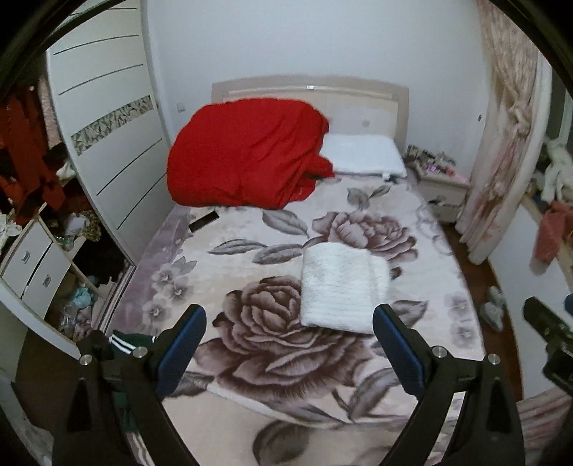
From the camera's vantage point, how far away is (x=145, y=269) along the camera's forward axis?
786 millimetres

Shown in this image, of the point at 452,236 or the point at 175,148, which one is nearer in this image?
the point at 175,148

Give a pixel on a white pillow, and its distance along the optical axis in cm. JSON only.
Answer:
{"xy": [365, 154], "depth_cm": 119.8}

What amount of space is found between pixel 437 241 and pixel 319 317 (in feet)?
2.22

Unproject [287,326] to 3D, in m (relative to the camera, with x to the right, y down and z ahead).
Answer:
(0.000, 0.242, 0.611)

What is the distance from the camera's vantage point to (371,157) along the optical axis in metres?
1.19

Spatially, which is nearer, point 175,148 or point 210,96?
point 175,148

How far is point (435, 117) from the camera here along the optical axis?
114.6cm

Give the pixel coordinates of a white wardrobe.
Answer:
[107,118]

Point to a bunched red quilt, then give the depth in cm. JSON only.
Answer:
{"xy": [246, 158], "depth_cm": 97.4}

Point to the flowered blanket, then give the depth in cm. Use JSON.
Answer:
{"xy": [271, 358], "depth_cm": 53.9}

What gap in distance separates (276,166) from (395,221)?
1.973 feet

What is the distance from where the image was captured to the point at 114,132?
940 mm

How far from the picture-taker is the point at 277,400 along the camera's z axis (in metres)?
0.45

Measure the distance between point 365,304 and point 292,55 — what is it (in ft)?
4.91

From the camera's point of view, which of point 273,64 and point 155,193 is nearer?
point 273,64

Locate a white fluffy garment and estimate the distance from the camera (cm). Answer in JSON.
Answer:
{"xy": [342, 287], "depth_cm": 57.4}

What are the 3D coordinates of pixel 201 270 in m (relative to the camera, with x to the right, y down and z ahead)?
(-0.316, 0.101, 0.765)

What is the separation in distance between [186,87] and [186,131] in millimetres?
598

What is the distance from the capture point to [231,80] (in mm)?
1183

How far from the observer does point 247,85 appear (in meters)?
1.20

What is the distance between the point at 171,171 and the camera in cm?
106.2
